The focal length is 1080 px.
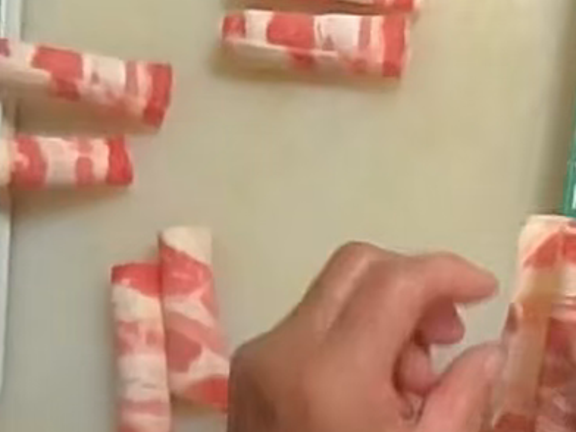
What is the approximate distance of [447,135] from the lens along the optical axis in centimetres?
46.2

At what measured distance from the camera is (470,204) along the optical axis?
45.2 cm

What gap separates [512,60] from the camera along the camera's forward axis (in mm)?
465

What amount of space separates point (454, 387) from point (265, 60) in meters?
0.195

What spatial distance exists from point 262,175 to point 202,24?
7.5 cm

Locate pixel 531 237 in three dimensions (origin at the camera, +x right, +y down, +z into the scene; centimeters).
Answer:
(8.0, 0.7, 34.8)

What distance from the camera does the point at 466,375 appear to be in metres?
0.332

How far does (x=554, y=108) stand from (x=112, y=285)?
0.203 metres

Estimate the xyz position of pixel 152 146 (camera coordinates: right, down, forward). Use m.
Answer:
(-0.059, -0.030, 0.485)

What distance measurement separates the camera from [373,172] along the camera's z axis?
18.29 inches

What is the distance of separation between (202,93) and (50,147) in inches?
2.75

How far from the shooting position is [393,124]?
46.8 cm

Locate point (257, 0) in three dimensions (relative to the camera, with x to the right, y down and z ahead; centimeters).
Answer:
(-1.2, -9.1, 47.7)

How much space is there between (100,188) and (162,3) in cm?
8.9

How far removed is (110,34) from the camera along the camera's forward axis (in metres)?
0.499

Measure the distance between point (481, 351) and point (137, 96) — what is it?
0.210m

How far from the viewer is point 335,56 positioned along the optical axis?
463 mm

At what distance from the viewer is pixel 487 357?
335mm
